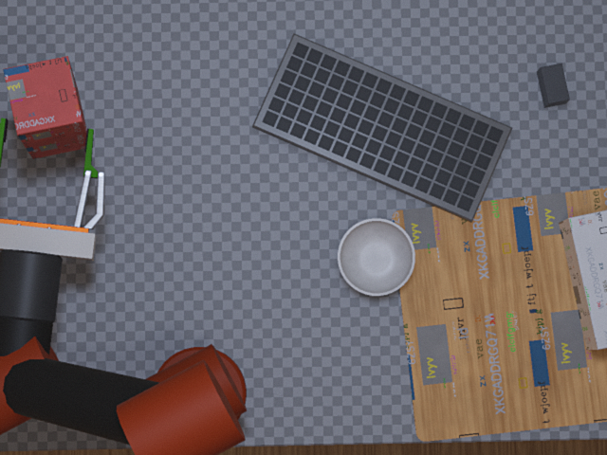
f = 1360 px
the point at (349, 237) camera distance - 1.70 metres.
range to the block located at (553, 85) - 1.71 metres.
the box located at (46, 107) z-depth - 1.47 metres.
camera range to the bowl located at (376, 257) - 1.71 metres.
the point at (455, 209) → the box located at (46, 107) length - 0.53 metres.
